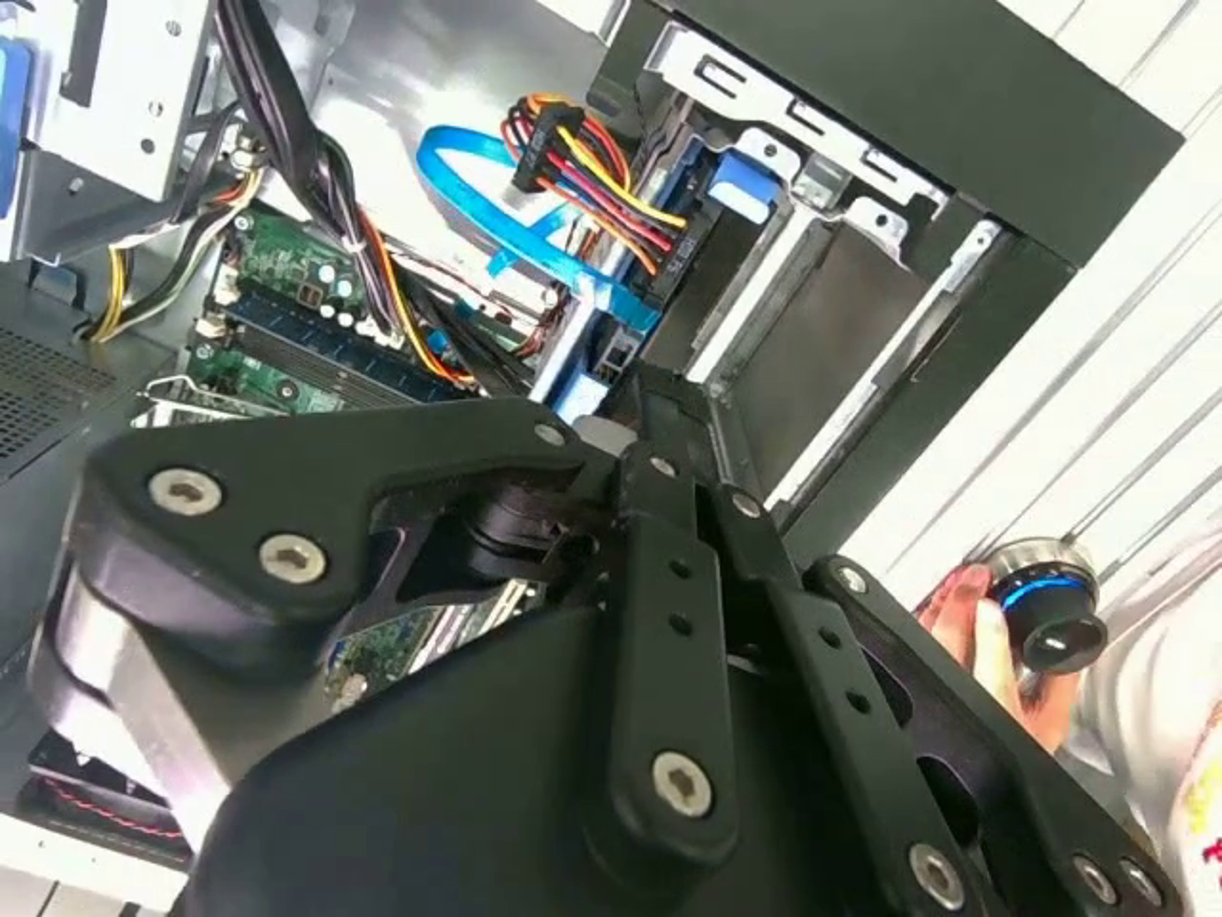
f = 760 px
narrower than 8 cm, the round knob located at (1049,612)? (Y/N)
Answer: Y.
